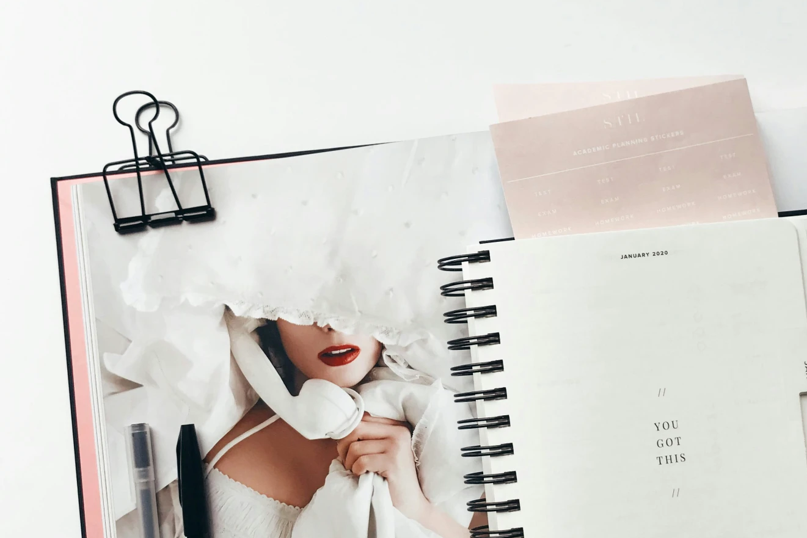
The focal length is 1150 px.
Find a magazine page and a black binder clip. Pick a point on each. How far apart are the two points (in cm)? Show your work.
Magazine page: at (307, 455), depth ≈ 59.5 cm
Black binder clip: at (158, 167), depth ≈ 60.5 cm
Offset across the image ≈ 17.1 cm
Depth offset = 60.5 - 59.5 = 1.0 cm
Distance = sqrt(offset across the image^2 + depth offset^2) = sqrt(17.1^2 + 1.0^2) = 17.1 cm
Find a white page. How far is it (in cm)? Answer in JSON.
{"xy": [662, 447], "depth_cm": 56.4}
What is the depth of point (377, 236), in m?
0.598
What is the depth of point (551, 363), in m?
0.559
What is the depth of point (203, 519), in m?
0.594
